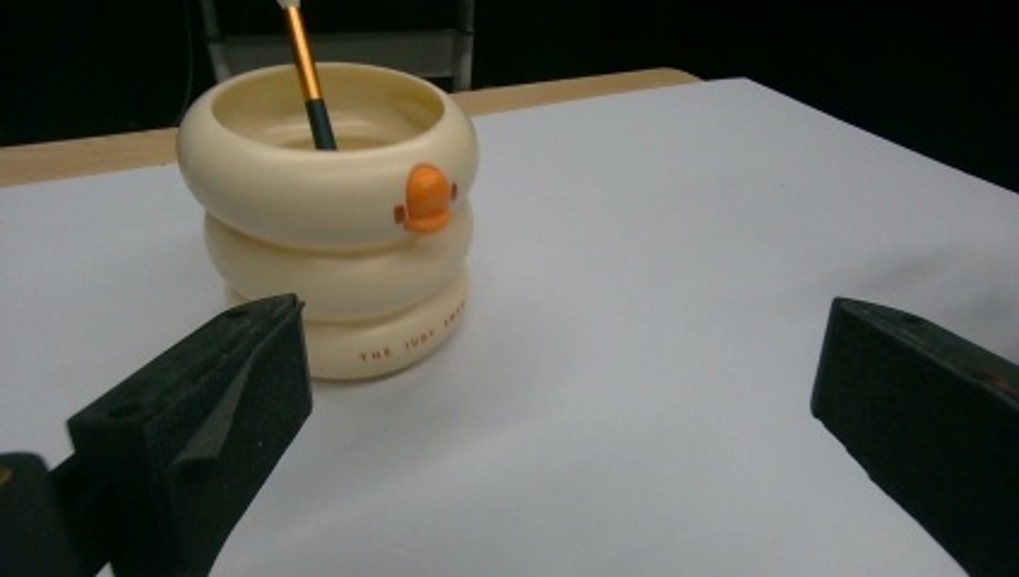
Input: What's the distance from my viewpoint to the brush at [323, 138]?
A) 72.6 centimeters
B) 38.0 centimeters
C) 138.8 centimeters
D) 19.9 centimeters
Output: D) 19.9 centimeters
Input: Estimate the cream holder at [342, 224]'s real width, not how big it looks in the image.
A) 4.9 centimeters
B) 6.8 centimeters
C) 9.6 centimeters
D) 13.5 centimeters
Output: C) 9.6 centimeters
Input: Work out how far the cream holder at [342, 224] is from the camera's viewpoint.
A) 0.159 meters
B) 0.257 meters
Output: A) 0.159 meters
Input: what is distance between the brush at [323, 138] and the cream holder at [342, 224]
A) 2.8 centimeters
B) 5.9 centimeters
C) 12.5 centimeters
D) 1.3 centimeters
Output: B) 5.9 centimeters
